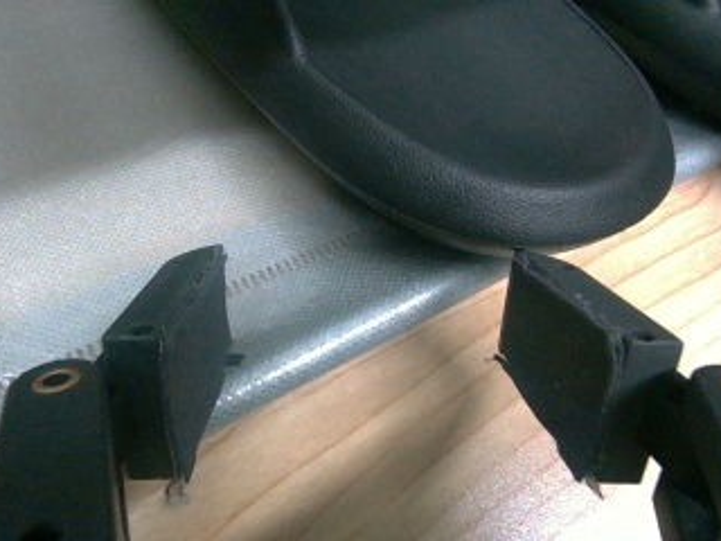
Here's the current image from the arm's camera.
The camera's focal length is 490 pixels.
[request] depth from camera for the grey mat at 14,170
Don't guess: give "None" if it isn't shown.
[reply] 12 centimeters
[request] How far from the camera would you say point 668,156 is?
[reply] 12 centimeters
